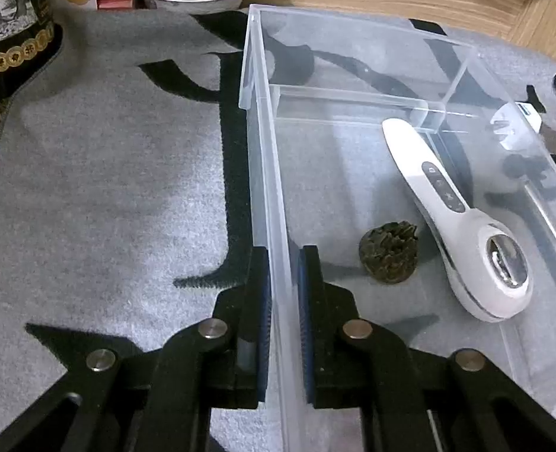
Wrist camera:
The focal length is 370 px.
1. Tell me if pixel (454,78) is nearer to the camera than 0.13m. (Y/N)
N.
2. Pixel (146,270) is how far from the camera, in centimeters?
17.2cm.
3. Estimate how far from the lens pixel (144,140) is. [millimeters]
212mm.
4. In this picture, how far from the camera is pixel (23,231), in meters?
0.168m.
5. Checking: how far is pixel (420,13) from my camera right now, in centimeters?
39.0cm.
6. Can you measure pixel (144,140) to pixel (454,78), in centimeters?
21.9cm.
